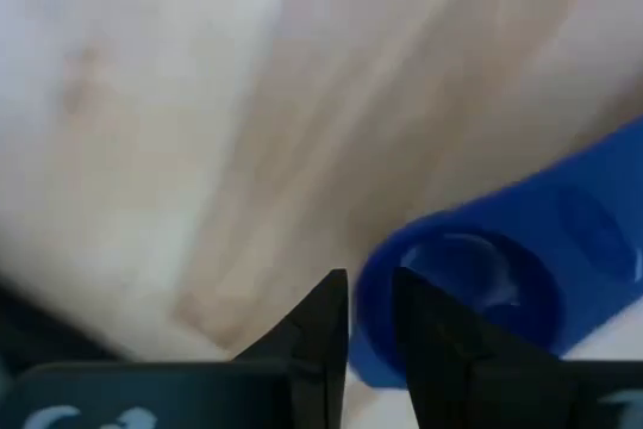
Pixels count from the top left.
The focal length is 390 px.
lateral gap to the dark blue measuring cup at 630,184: Right 65 mm.
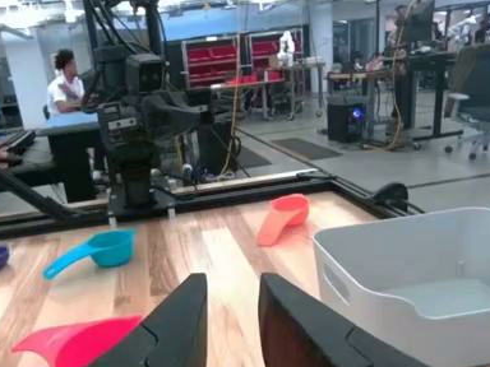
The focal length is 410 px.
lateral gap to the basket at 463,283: Right 277 mm.
